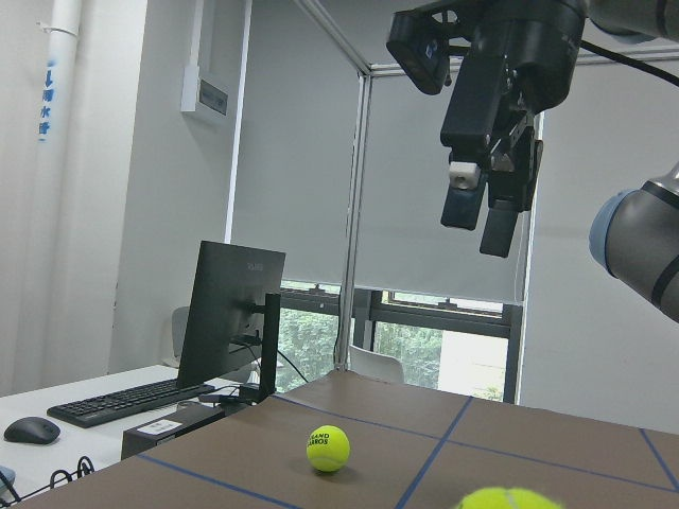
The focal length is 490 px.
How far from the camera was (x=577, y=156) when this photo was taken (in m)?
2.305

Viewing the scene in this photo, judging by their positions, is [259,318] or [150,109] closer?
[259,318]

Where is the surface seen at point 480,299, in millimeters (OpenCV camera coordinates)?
(712, 218, 2497)

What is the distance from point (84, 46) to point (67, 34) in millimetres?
87

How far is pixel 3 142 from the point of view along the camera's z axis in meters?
2.292

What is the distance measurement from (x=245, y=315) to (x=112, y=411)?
1.247 ft

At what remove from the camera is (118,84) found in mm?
2274

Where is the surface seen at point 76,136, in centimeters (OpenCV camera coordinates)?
(-124.4, -57.1, 233.0)

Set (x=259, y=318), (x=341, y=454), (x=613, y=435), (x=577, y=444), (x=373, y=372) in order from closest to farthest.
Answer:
(x=341, y=454) < (x=577, y=444) < (x=613, y=435) < (x=259, y=318) < (x=373, y=372)

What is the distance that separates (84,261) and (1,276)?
393mm

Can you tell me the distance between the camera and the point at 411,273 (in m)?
2.610

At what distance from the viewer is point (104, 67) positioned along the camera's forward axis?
90.49 inches

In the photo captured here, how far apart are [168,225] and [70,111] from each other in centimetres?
68.9

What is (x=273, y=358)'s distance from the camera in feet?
4.095

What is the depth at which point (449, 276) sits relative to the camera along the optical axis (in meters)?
2.548

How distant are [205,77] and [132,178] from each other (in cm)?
70.8

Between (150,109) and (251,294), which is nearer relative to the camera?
(251,294)

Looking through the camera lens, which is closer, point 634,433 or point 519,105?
point 519,105

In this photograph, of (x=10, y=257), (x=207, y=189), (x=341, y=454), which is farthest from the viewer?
(x=207, y=189)

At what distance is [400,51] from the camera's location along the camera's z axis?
37.8 cm

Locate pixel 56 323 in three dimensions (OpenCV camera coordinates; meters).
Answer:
(-1.334, 0.318, 2.319)

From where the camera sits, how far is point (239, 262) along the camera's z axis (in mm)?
1186

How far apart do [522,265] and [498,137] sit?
7.429ft
